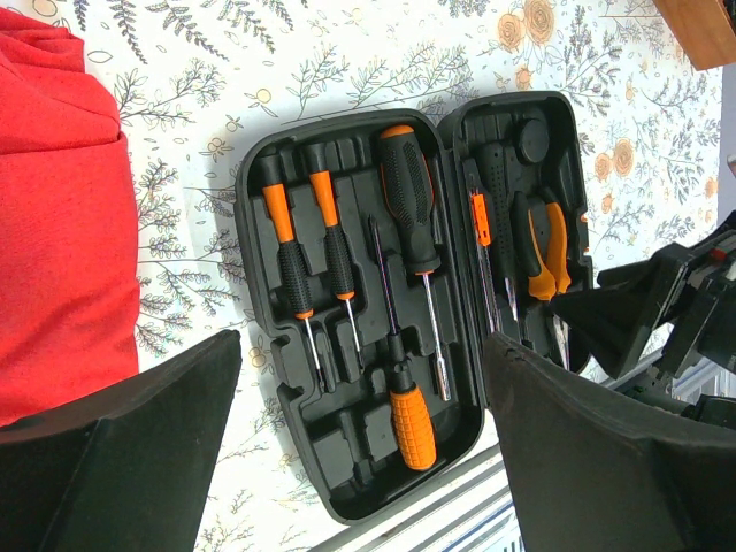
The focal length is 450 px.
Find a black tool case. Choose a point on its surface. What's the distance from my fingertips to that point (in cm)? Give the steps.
Where the fingertips would meet: at (359, 338), depth ~ 14.9 cm
Black tool case: at (340, 430), depth ~ 28.6 cm
Ahead = object depth - fingertip depth = 28.6 - 14.9 = 13.7 cm
Right of the fingertips ~ -1.5 cm
Down from the fingertips ~ 7.6 cm
Total distance = sqrt(ahead**2 + right**2 + down**2) = sqrt(13.7**2 + (-1.5)**2 + 7.6**2) = 15.7 cm
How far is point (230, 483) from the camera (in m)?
0.274
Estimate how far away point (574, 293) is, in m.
0.343
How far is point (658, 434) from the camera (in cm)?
6.5
